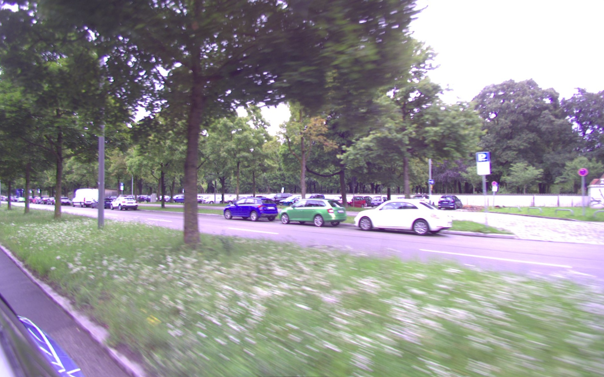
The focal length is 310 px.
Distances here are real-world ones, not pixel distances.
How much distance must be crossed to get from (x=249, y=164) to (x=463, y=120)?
15.3 m

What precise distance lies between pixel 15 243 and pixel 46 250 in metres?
1.34

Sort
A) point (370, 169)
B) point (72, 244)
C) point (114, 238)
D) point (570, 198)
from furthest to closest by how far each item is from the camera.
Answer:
point (570, 198), point (370, 169), point (114, 238), point (72, 244)

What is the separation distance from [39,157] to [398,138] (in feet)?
68.8

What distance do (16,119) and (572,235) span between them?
22.6 m

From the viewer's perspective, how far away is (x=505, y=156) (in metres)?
49.1

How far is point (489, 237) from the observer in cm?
1306

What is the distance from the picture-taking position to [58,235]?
9.30 m

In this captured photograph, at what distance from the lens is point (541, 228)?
1547 cm

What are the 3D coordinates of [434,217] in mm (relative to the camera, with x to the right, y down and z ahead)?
(5273, 1132, 12610)

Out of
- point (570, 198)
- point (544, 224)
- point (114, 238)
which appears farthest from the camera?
point (570, 198)

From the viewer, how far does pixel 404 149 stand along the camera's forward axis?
1574 centimetres

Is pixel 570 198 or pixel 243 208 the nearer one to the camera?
pixel 243 208

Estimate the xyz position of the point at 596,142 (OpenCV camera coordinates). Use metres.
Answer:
(43.48, -6.65, 46.98)

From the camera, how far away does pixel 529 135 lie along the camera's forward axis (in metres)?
48.6

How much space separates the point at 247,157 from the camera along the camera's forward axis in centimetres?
2444

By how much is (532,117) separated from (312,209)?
164 feet

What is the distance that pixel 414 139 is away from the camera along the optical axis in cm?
1733

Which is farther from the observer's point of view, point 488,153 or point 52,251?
point 488,153

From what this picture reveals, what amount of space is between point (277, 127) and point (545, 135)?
4986 centimetres

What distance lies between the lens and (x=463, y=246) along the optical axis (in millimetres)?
10066

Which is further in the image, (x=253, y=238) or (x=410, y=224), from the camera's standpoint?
(x=410, y=224)

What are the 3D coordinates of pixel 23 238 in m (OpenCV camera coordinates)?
(-7.50, 1.31, 8.35)
